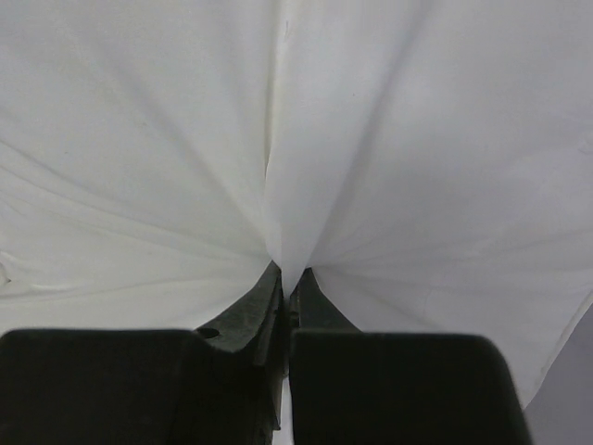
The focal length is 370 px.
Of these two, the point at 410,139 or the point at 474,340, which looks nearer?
the point at 474,340

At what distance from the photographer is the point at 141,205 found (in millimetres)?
157

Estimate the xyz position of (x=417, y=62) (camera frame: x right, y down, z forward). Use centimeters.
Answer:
(4.3, -6.0, 13.8)

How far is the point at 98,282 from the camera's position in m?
0.174

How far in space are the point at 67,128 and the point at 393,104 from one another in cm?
13.5

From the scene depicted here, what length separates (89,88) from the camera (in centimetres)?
15.0

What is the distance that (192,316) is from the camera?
169 millimetres

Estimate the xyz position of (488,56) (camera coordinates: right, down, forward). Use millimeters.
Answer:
(71, -63, 139)

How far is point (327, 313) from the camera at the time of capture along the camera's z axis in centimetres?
8.8

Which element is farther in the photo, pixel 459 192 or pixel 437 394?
pixel 459 192

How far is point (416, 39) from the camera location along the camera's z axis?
13.6cm

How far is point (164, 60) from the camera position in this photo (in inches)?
5.58

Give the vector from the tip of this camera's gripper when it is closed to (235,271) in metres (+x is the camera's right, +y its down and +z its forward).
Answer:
(-0.025, 0.004, 0.013)

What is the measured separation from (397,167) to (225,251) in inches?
3.18

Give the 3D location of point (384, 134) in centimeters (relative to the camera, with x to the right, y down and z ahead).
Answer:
(3.2, -3.3, 14.2)

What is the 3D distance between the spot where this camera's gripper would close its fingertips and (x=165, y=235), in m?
0.059

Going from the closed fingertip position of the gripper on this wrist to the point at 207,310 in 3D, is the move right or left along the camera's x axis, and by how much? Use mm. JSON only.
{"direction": "left", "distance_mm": 40}

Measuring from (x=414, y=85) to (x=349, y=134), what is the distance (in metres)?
0.031

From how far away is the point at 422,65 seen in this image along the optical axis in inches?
5.43

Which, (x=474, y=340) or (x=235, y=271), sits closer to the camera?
(x=474, y=340)

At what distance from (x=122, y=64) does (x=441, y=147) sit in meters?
0.131

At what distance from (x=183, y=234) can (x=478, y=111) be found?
5.18 inches

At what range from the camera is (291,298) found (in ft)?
0.329
